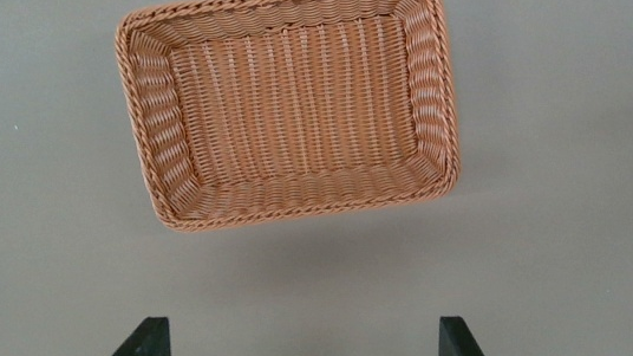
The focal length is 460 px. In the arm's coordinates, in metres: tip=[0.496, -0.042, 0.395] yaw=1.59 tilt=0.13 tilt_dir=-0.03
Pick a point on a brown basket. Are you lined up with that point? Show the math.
Brown basket: pixel (295, 101)
Where the gripper would land: (328, 134)
Error right in the image ≈ -0.036 m
Error up in the image ≈ 0.041 m
Image right, in the arm's axes = (cos(yaw), sin(yaw)) = (cos(1.59), sin(1.59)) = (-0.019, 1.000)
Image up, in the arm's axes = (-sin(yaw), cos(yaw)) = (-1.000, -0.019)
Move = error right × image right + error up × image up = -0.036 × (-0.019, 1.000) + 0.041 × (-1.000, -0.019) = (-0.040, -0.037) m
New position = tip + move = (0.496, -0.042) + (-0.040, -0.037) = (0.456, -0.079) m
Distance to move = √((-0.040)² + (-0.037)²) = 0.054 m
Lined up (within 0.02 m)? 0.054 ≥ 0.02, so no
